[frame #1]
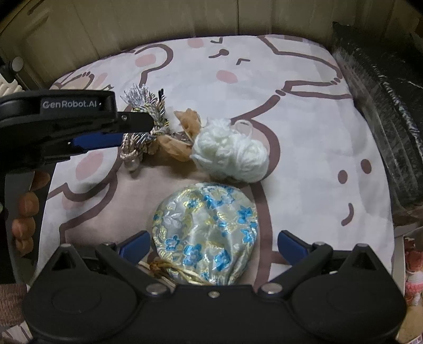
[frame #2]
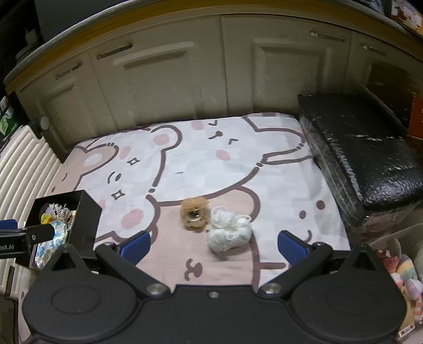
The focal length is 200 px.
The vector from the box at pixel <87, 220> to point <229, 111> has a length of 18 in.
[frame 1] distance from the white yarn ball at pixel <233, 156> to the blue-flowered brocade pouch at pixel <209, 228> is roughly 2 in
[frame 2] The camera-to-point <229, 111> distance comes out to 21 in.
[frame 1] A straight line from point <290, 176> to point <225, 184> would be 3 in long.
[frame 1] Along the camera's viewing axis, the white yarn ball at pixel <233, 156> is 6 in out.
